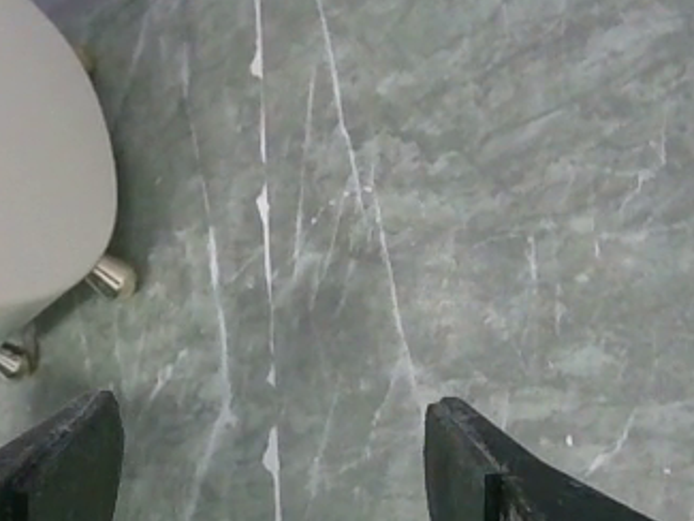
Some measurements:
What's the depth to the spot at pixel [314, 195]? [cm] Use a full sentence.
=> Seen from the camera, the spot at pixel [314, 195] lies at a depth of 39.1 centimetres.
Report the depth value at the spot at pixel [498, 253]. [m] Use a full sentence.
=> In camera coordinates, the spot at pixel [498, 253] has a depth of 0.325 metres.
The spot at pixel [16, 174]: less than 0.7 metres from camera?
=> Yes
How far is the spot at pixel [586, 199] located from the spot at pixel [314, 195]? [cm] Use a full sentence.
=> The 3D distance between the spot at pixel [586, 199] and the spot at pixel [314, 195] comes to 13.2 centimetres.
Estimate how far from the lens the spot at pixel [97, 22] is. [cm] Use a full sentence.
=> The estimated depth of the spot at pixel [97, 22] from the camera is 53.5 centimetres.
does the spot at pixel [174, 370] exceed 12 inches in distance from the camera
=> Yes
